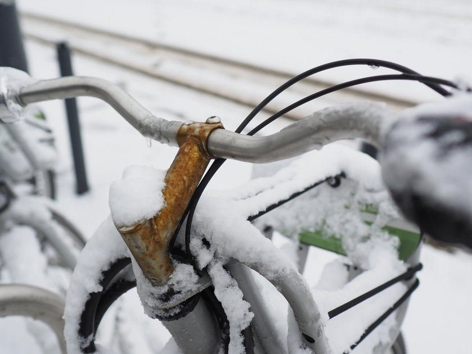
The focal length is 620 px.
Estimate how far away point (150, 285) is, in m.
0.632
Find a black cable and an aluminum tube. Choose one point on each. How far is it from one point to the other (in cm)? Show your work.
Black cable: at (291, 107), depth ≈ 67.6 cm
Aluminum tube: at (303, 134), depth ≈ 56.3 cm
Offset across the image ≈ 3.7 cm
Depth offset = 67.6 - 56.3 = 11.3 cm
Total distance = √(offset across the image² + depth offset²) = √(3.7² + 11.3²) = 11.9 cm
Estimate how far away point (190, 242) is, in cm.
65.1
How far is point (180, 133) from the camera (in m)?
0.643
